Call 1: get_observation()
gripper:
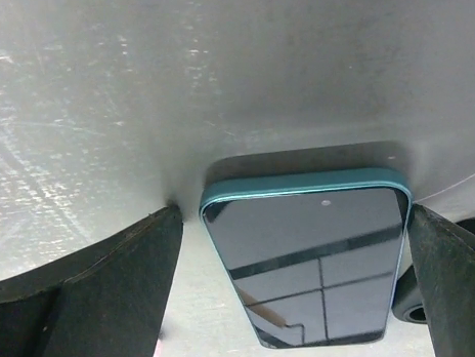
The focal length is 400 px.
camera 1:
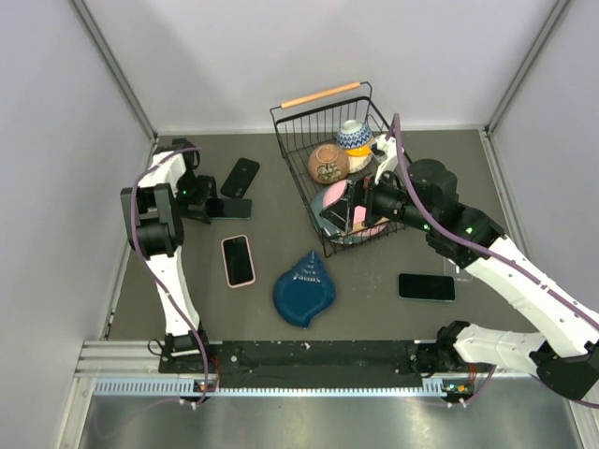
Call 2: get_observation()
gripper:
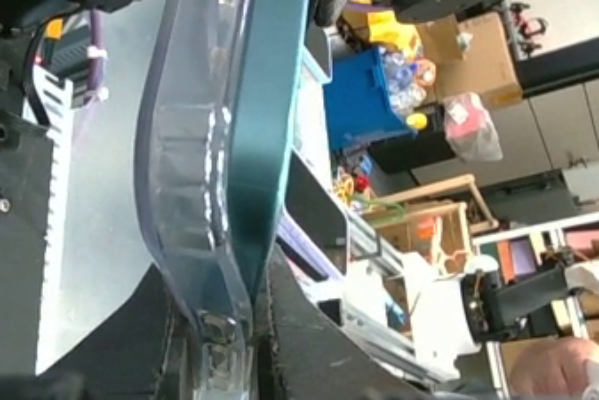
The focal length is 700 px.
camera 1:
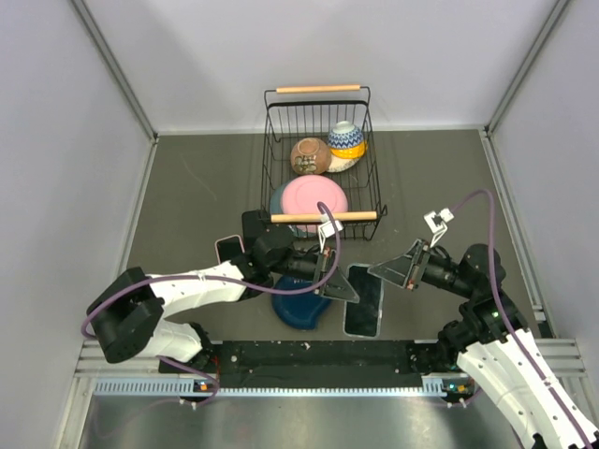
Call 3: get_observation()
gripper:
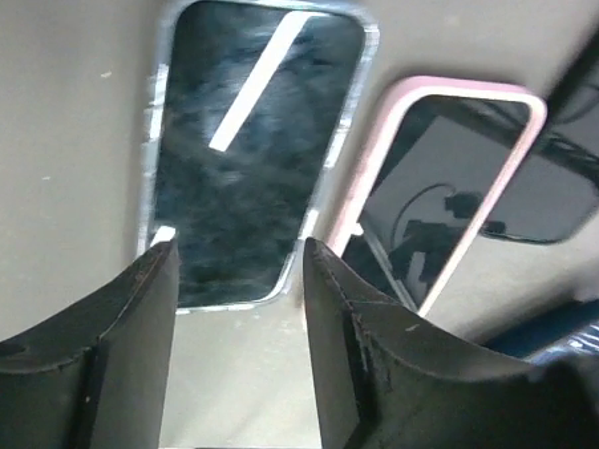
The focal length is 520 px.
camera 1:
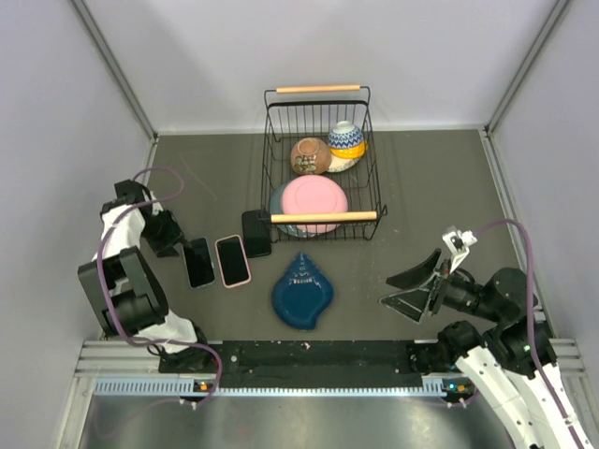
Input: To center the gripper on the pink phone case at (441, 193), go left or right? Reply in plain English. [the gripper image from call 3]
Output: The pink phone case at (441, 193) lies to the gripper's right.
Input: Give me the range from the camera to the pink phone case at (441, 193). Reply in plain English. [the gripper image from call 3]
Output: The camera sees the pink phone case at (441, 193) at a depth of 23.7 centimetres.
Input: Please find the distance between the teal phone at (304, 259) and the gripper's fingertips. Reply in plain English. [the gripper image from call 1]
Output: From the fingertips, the distance to the teal phone at (304, 259) comes to 2.4 centimetres.
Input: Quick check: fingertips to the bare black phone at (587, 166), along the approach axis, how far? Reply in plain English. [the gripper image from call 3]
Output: The approach depth from the fingertips to the bare black phone at (587, 166) is about 9.2 centimetres.
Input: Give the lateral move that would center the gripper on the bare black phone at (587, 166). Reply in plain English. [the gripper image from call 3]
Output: The left/right gap between the gripper fingers and the bare black phone at (587, 166) measures 17.3 centimetres to the right.
